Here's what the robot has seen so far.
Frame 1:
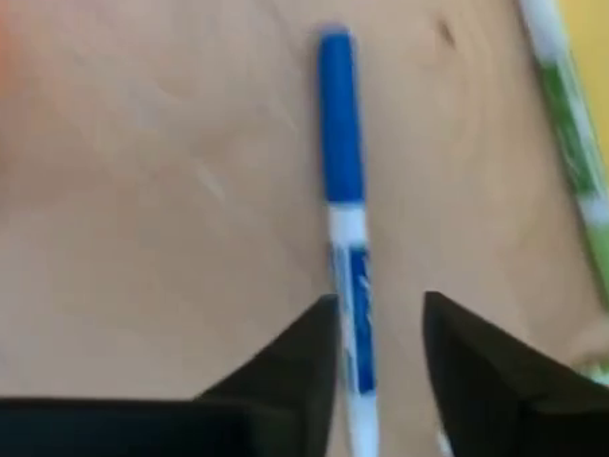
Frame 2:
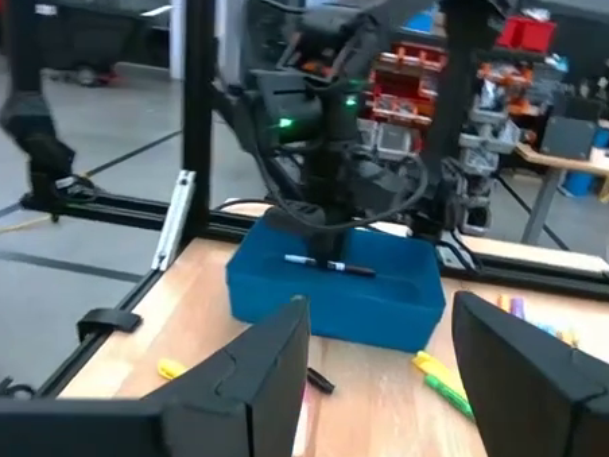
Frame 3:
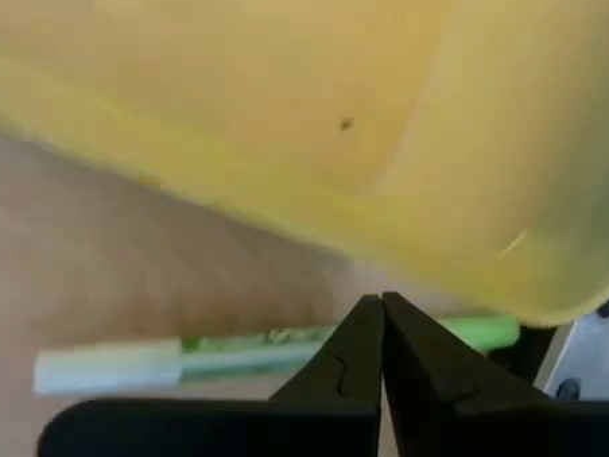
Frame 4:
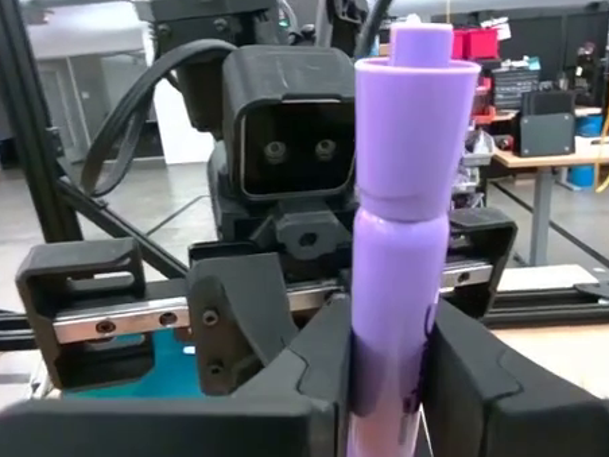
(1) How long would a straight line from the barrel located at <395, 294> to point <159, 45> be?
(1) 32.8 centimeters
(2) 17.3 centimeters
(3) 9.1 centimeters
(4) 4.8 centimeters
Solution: (2)
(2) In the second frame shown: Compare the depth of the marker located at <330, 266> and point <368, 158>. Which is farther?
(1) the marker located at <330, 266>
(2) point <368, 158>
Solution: (1)
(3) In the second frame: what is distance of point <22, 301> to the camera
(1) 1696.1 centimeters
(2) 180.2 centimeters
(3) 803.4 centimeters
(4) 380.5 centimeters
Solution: (2)
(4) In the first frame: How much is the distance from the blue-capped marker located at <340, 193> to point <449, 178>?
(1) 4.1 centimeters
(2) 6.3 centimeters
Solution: (1)
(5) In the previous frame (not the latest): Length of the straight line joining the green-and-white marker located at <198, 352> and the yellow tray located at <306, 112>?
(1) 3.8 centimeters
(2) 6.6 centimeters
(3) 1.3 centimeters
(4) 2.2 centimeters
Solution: (2)
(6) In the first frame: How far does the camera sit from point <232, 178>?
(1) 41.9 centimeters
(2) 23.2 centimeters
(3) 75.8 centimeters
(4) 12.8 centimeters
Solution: (4)
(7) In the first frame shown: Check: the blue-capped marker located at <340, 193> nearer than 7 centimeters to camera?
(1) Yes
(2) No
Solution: (2)
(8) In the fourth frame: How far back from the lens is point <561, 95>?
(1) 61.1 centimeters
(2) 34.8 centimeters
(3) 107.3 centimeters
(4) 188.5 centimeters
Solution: (4)
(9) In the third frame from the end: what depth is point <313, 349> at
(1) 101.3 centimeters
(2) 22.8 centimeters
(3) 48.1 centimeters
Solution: (3)
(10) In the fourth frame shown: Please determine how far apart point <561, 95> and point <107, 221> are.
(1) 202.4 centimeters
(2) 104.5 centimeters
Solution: (1)
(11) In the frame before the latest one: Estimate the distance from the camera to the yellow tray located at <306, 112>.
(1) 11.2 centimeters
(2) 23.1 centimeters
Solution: (1)
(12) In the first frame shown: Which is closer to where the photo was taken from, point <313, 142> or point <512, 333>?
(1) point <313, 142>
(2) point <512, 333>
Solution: (1)
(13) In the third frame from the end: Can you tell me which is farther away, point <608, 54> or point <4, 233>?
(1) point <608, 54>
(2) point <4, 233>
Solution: (1)
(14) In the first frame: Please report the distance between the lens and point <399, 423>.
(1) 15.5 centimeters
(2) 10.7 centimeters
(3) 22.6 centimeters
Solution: (1)
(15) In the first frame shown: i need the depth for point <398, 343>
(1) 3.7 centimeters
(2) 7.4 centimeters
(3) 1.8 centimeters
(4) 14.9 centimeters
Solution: (4)
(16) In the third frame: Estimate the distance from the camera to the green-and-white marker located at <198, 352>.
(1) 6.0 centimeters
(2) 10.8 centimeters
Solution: (2)
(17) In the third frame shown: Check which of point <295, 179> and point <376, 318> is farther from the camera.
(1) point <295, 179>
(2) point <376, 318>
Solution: (1)
